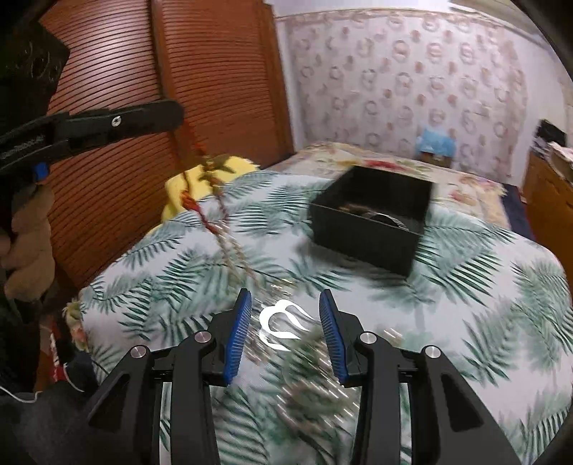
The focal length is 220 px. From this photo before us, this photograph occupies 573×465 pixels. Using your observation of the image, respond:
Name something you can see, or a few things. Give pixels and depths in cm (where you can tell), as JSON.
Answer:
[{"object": "necklace", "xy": [222, 229]}, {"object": "box", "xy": [372, 218]}, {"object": "louvred wooden door", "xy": [209, 77], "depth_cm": 77.0}]

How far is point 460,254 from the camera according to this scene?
205mm

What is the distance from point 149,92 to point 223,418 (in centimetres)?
101.5

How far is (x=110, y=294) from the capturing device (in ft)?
0.799

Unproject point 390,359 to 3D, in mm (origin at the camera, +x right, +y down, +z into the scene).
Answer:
(37, 42, 63)

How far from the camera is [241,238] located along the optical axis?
0.973 feet

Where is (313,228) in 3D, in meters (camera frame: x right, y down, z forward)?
(0.032, -0.015, 0.250)

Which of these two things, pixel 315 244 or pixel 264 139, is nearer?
pixel 315 244

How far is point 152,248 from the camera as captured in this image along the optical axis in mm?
317

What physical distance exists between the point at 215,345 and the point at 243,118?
1.197m

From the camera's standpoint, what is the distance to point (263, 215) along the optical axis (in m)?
0.337

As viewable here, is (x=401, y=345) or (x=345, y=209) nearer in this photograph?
(x=401, y=345)

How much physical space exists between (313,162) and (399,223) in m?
1.003

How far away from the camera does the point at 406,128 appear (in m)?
1.584

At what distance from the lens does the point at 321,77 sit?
1688 mm

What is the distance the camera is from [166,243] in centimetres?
32.1

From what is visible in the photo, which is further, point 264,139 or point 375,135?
point 375,135

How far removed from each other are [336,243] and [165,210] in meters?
0.612
